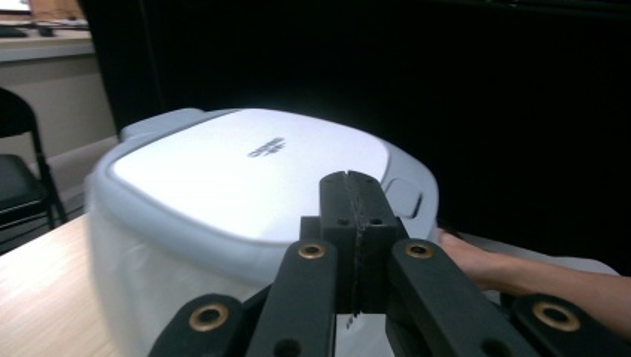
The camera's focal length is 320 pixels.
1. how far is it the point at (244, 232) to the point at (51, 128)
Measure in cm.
177.0 cm
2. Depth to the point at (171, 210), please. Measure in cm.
15.6 cm
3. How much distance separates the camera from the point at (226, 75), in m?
1.332 m
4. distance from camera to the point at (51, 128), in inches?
57.2 in
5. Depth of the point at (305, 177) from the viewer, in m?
0.195 m
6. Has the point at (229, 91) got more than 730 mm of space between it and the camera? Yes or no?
yes
